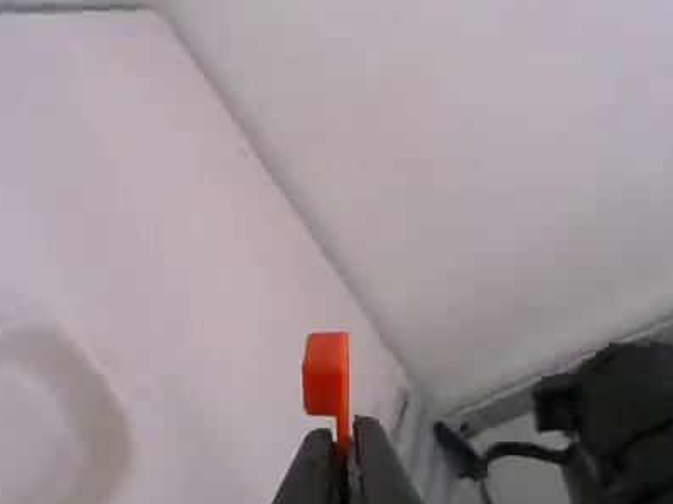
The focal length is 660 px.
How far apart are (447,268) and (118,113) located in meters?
0.520

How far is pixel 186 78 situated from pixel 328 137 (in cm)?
21.9

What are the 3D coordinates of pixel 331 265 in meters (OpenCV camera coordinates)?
(-0.008, 0.020, 1.029)

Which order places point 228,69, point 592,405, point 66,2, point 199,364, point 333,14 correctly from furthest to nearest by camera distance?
point 228,69
point 333,14
point 66,2
point 199,364
point 592,405

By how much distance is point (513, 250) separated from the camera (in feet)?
3.147

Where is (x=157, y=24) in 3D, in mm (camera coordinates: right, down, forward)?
(-256, -326, 926)

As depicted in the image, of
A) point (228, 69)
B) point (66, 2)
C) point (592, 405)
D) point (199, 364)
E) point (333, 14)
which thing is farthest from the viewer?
point (228, 69)

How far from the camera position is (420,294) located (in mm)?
1018

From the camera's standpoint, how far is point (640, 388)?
264mm

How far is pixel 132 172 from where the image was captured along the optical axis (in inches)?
27.86

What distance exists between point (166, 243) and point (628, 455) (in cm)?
54.5

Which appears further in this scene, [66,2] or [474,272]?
[474,272]

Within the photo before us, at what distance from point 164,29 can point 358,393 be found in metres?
0.584

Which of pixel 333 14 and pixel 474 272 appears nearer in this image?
pixel 333 14

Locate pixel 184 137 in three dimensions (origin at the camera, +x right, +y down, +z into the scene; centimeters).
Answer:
(-19.5, -14.8, 83.9)

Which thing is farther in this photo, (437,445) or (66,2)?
(437,445)

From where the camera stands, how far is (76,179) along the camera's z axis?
62.7cm

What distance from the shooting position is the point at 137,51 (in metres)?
0.843

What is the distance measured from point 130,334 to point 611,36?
683 millimetres

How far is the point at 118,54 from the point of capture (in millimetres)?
797

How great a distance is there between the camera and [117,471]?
0.469 m

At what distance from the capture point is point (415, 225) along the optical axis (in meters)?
0.984

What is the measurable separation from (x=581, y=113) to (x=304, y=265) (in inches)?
17.09
